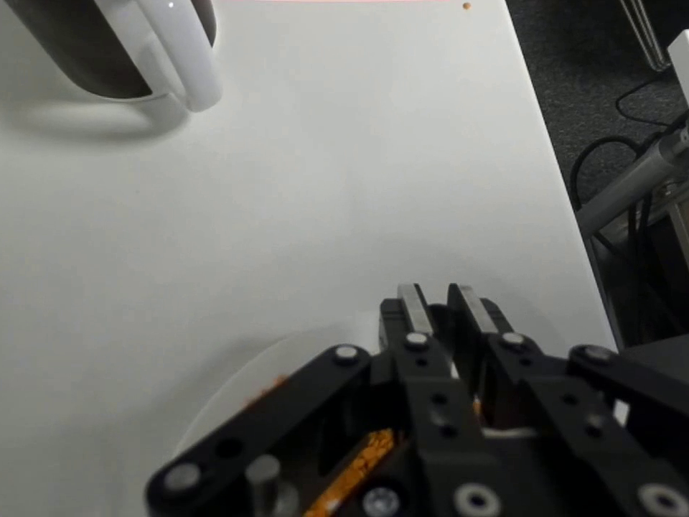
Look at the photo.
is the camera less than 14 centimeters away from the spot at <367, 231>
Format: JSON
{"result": false}
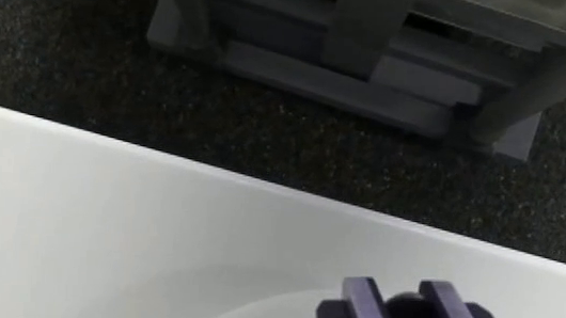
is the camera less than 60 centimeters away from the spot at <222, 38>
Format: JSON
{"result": false}
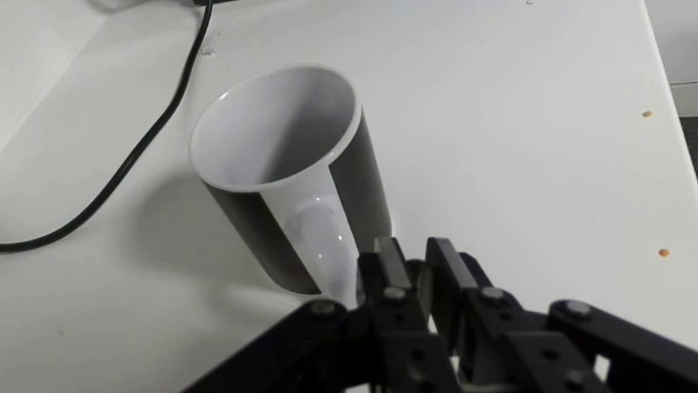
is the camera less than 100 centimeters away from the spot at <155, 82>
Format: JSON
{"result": true}
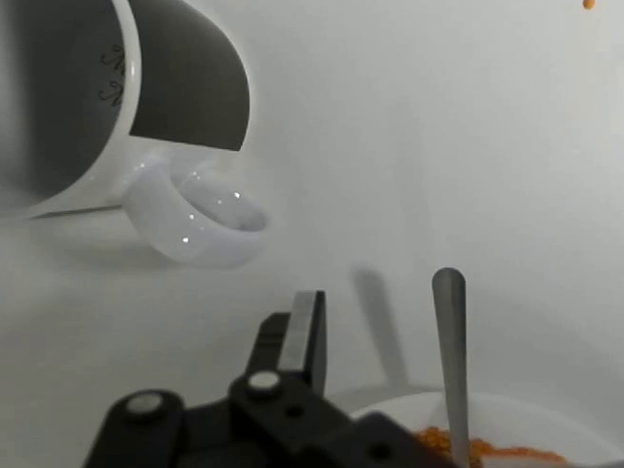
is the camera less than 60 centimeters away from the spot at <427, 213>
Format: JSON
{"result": true}
